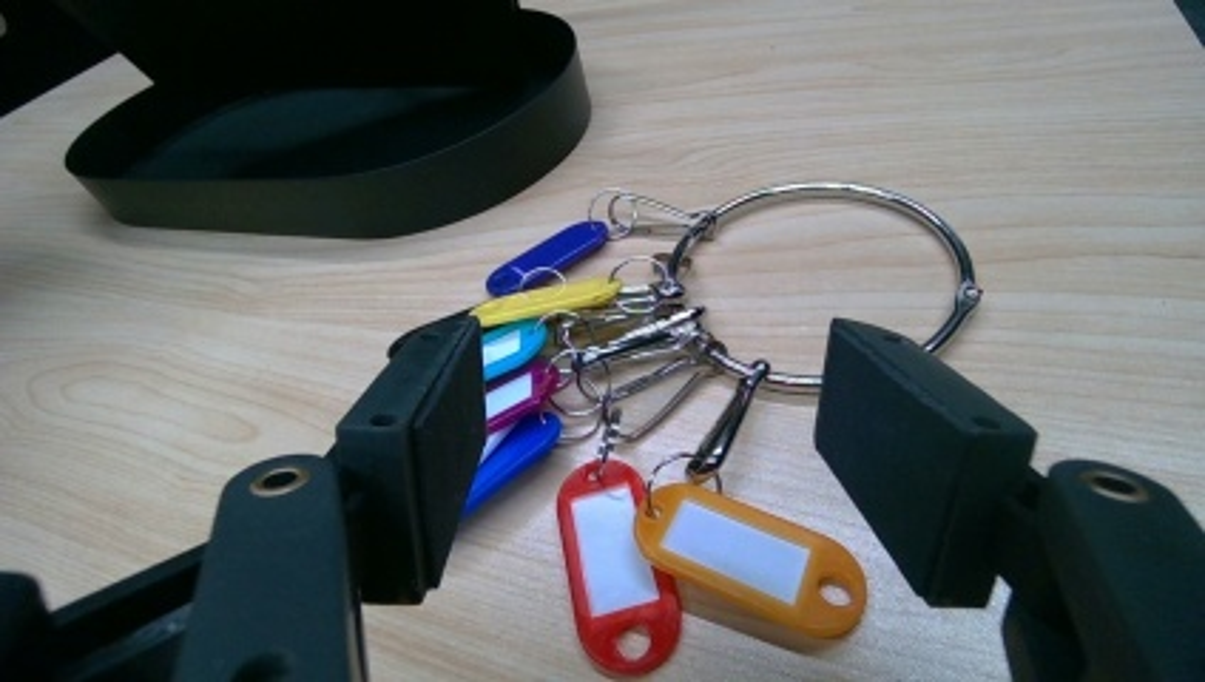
The orange tag seen at [714, 541] is approximately 1.9 cm in width.
The range from the camera to the orange tag seen at [714, 541] is 12.7 cm.
The estimated length of the orange tag seen at [714, 541] is 4.7 cm.
